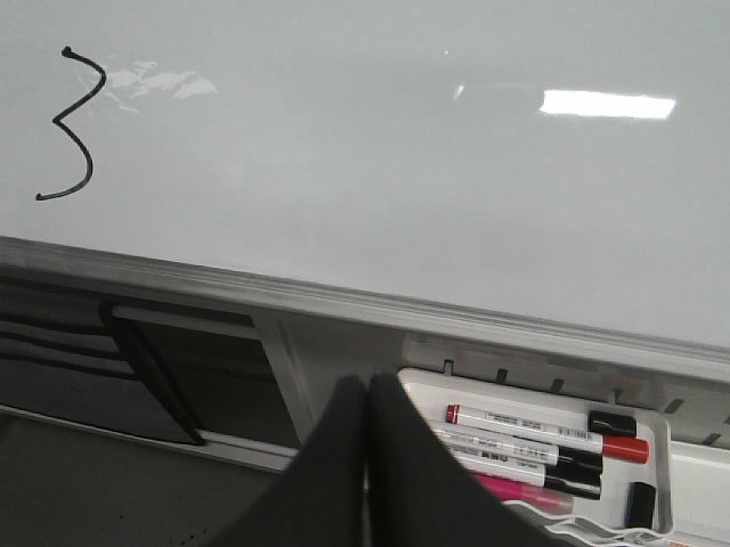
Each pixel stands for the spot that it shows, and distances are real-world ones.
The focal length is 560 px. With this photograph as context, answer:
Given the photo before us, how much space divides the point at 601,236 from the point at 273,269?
0.589 ft

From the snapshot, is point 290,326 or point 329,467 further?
point 290,326

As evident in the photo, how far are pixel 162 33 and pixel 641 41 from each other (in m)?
0.237

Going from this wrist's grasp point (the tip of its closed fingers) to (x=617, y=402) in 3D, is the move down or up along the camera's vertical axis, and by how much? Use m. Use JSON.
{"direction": "down", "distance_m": 0.072}

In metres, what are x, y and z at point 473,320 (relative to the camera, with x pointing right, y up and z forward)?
(0.057, -0.033, 0.307)

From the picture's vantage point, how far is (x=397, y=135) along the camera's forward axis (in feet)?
0.934

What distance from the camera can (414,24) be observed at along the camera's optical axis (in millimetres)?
264

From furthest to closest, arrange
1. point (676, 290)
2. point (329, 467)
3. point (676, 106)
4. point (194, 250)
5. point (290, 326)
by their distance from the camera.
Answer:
1. point (290, 326)
2. point (194, 250)
3. point (676, 290)
4. point (676, 106)
5. point (329, 467)

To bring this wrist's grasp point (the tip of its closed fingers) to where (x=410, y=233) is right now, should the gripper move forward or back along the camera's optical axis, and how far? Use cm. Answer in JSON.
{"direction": "forward", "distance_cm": 18.4}

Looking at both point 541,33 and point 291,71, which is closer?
point 541,33

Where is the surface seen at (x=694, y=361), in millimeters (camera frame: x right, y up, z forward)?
(165, -51, 287)

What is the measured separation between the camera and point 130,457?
113.1cm

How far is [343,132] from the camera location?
291 millimetres

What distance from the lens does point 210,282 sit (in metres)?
0.337

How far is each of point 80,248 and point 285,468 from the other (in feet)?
1.072

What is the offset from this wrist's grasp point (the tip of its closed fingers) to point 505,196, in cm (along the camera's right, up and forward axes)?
(6.8, 6.5, 16.5)

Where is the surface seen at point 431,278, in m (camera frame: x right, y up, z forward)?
(0.034, -0.009, 0.306)

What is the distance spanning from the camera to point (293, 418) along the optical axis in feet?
1.809

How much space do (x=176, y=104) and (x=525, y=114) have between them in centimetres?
18.7

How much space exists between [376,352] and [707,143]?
263 mm

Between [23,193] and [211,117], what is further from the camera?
[23,193]

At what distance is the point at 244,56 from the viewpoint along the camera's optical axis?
0.956ft

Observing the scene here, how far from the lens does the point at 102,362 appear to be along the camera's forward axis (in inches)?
21.24

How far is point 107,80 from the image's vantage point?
318 millimetres

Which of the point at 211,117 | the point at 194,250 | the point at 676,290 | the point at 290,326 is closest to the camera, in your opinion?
the point at 676,290

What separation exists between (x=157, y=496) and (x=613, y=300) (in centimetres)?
104.7

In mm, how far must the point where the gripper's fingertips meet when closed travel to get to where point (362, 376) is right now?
359
